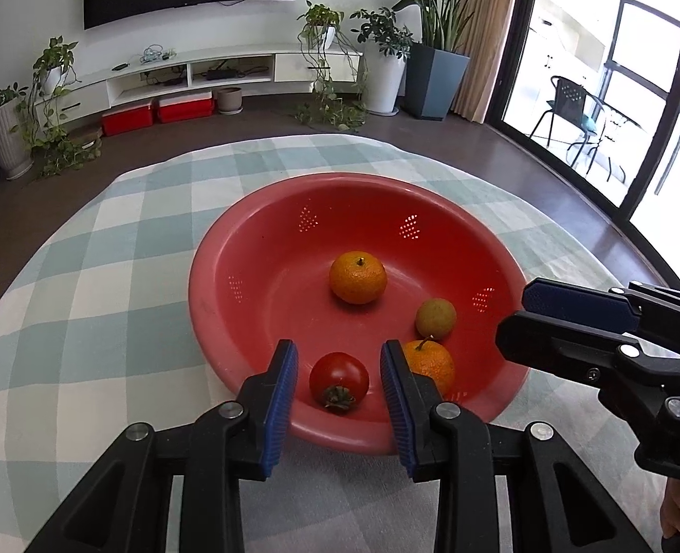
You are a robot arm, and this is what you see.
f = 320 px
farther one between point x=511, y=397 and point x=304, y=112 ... point x=304, y=112
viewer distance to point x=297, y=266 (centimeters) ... 22.8
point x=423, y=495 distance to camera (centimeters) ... 13.4
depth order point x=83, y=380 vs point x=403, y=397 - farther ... point x=83, y=380
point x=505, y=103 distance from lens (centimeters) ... 206.1
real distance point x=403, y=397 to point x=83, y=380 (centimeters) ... 19.0
